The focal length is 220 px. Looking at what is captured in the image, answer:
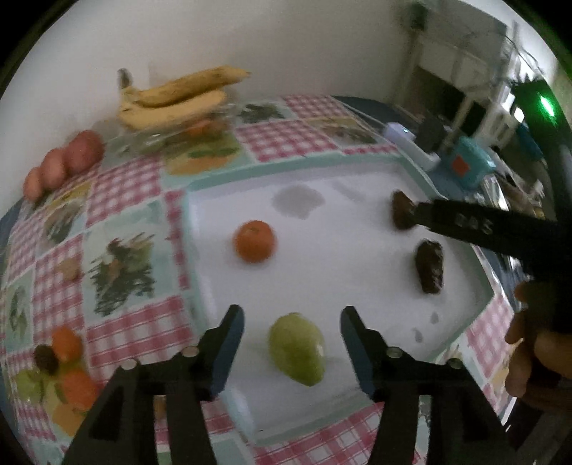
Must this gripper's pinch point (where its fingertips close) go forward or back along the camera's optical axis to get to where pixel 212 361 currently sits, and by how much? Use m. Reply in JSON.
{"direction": "back", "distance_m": 0.059}

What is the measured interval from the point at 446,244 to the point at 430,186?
81 millimetres

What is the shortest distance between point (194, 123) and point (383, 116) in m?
0.434

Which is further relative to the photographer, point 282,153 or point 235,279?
point 282,153

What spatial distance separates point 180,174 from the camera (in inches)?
9.48

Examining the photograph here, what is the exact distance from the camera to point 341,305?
18.4 centimetres

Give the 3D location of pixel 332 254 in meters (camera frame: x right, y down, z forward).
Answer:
(0.041, 0.003, 0.208)

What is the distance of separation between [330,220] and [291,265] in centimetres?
6.9

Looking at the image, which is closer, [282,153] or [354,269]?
[354,269]

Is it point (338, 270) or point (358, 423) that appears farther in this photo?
point (338, 270)

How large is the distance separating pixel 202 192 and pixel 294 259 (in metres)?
0.119

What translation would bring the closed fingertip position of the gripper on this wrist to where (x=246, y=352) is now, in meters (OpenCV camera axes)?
(-0.034, 0.044, 0.025)

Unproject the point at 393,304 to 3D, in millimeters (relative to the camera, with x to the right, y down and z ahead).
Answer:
(99, 51, 189)

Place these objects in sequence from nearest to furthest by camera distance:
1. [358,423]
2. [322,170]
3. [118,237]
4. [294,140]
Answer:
[358,423], [118,237], [322,170], [294,140]

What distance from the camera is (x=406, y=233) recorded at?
0.771ft

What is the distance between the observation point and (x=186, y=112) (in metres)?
0.233

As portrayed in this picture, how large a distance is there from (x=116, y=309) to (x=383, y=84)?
75.5 cm

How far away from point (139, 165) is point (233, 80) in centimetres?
19.7

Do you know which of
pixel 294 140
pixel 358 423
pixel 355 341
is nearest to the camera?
pixel 355 341

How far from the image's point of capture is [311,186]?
0.251 meters

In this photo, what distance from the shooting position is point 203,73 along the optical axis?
0.233 meters

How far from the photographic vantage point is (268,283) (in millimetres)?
186

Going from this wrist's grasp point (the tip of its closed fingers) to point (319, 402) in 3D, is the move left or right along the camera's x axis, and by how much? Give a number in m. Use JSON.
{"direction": "right", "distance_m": 0.023}

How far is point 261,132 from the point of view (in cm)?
30.9

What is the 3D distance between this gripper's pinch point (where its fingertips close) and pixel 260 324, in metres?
0.050

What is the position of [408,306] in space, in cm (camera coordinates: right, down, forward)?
(11.7, 5.4, 19.0)

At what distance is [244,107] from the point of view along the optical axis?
0.361 m
